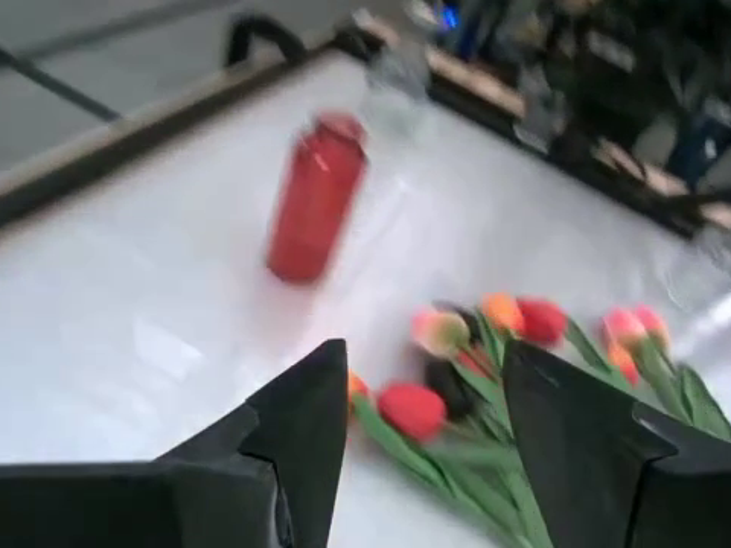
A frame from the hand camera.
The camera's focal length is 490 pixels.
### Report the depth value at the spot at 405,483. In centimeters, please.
The camera is 31.9 cm from the spot at 405,483.

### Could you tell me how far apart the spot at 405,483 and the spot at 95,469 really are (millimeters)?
About 312 mm, straight-line.

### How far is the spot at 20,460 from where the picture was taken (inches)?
Depth: 10.4 in.

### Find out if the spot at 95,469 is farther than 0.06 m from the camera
No

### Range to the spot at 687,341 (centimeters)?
Depth: 51.7 cm.

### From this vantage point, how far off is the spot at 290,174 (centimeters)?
The depth is 34.5 cm.

